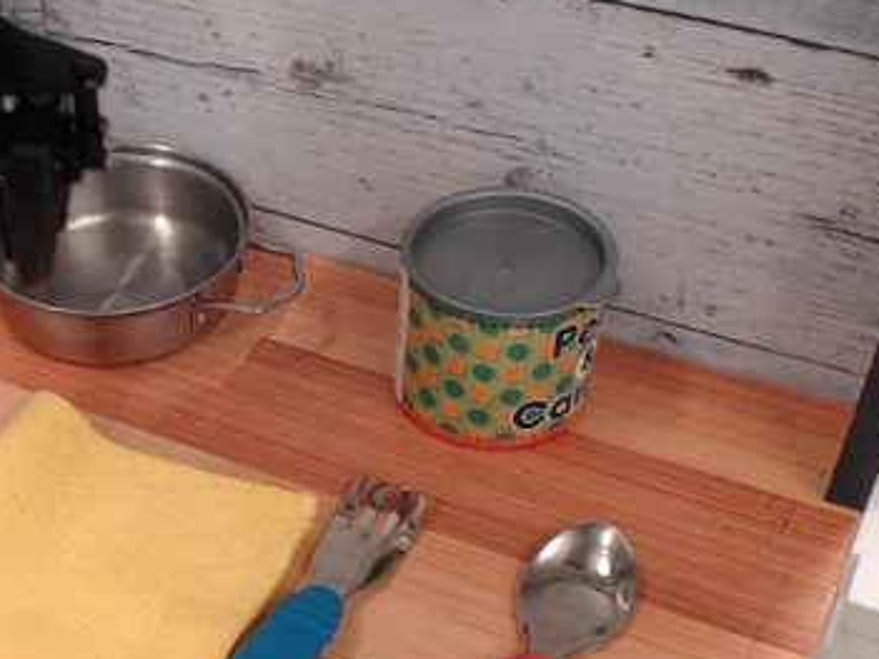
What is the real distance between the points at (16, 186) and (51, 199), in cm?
1.0
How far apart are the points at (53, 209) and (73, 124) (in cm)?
2.3
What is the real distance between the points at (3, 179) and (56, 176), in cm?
1.3
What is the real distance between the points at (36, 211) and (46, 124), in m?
0.024
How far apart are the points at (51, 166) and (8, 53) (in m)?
0.030
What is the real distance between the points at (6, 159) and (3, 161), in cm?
0.1
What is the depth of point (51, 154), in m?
0.384
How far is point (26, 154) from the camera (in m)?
0.385
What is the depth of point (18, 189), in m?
0.393
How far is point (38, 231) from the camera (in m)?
0.405
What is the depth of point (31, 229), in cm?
40.4
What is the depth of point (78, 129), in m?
0.390
